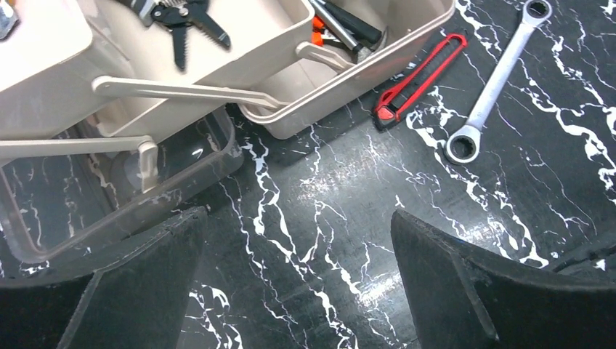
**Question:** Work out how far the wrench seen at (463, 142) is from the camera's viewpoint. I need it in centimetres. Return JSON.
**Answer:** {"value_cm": 36.0}

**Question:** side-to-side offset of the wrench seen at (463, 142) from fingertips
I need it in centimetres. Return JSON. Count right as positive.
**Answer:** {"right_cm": 18.7}

